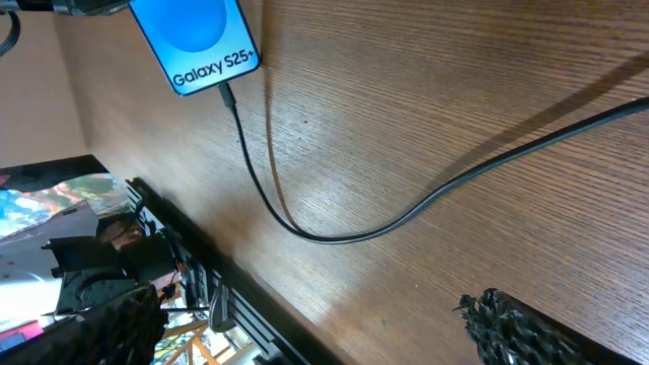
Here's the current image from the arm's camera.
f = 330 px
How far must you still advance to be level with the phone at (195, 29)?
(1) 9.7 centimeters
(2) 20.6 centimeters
2
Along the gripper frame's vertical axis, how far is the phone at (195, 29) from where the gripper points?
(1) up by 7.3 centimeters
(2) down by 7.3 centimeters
1
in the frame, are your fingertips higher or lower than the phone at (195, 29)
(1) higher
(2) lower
2
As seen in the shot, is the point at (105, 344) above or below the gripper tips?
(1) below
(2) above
1
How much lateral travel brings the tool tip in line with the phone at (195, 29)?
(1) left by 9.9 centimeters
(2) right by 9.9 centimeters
1
